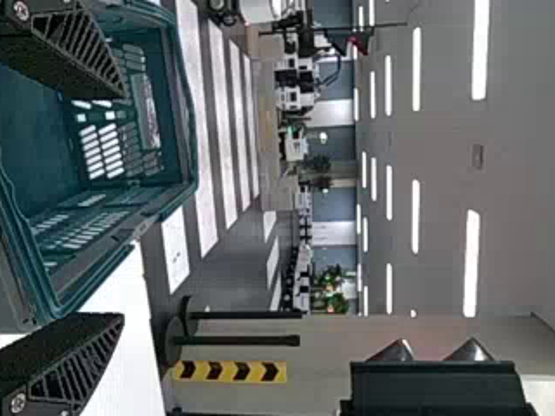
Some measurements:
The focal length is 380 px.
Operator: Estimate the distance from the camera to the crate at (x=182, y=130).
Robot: Roughly 1.5 feet from the viewpoint.
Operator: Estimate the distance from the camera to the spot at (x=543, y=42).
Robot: Roughly 9.1 feet from the viewpoint.
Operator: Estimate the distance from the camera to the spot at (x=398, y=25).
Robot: Roughly 21.3 feet from the viewpoint.
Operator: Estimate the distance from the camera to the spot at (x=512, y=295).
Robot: Roughly 10.9 feet from the viewpoint.
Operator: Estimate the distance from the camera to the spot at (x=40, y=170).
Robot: Roughly 1.3 feet from the viewpoint.
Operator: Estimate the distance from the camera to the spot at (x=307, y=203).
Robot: Roughly 40.5 feet from the viewpoint.
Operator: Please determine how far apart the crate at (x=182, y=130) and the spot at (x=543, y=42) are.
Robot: ~10.8 feet
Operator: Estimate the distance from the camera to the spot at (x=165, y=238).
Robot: Approximately 8.4 feet.
